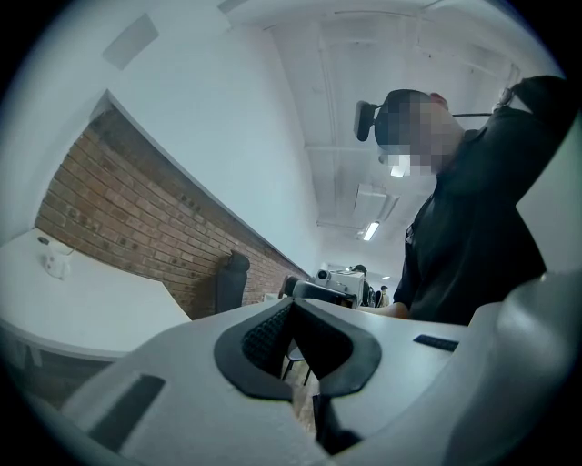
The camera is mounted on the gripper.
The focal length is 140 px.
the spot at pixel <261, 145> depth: 118.7 cm.
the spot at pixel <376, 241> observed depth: 429.4 cm.
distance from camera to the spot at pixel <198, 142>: 64.9 cm.
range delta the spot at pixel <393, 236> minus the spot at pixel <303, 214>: 98.2 cm.
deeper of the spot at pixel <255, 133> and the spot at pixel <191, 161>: The spot at pixel <255, 133>.
